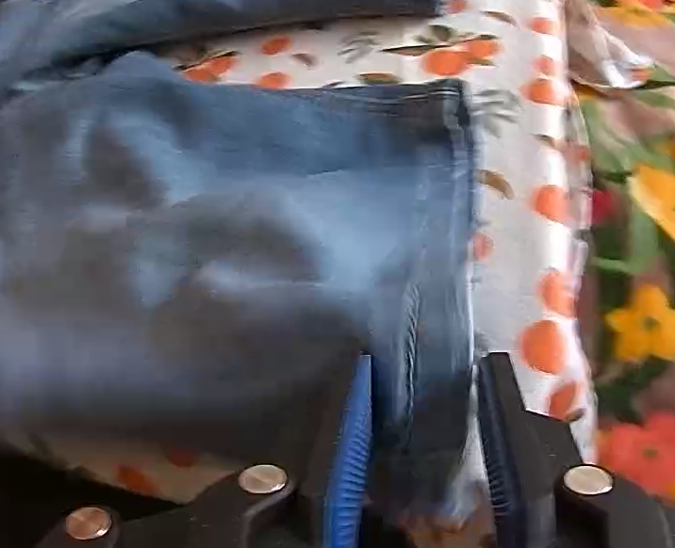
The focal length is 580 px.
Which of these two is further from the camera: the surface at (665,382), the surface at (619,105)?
surface at (619,105)
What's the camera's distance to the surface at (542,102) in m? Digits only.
0.242
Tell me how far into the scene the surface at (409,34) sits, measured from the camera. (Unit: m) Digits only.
0.308
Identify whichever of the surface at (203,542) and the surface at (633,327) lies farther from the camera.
surface at (633,327)
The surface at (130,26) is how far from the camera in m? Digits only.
0.366
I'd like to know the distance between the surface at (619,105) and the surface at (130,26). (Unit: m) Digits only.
0.500
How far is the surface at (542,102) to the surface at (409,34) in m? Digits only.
0.102
